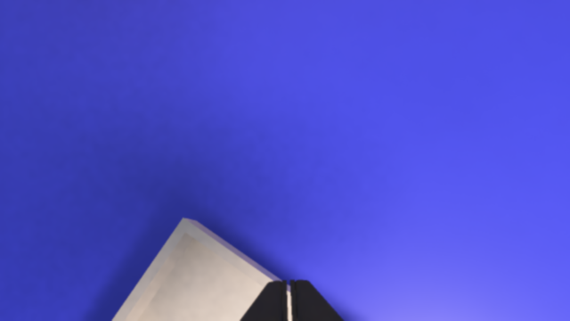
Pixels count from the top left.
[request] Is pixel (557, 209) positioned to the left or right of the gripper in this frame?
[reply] Right
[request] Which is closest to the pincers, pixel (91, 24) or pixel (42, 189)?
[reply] Pixel (42, 189)
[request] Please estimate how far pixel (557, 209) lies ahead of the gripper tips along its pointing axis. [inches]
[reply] About 2.8in
